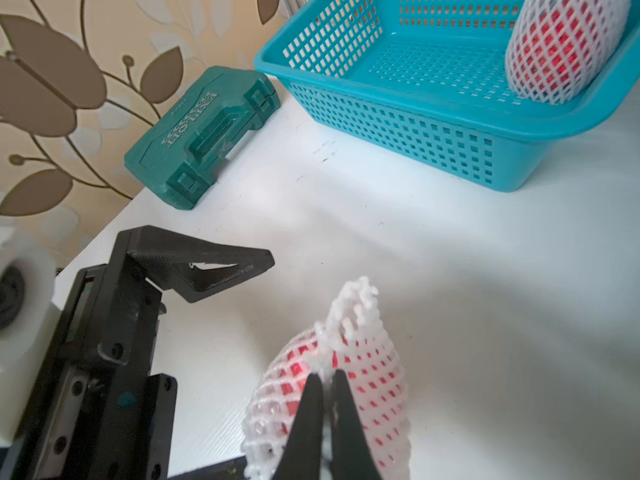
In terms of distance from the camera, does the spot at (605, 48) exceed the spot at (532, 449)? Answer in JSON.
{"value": true}
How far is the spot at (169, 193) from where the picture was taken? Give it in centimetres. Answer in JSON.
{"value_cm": 38.4}
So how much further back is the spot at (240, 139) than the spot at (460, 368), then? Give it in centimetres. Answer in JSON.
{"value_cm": 26.0}
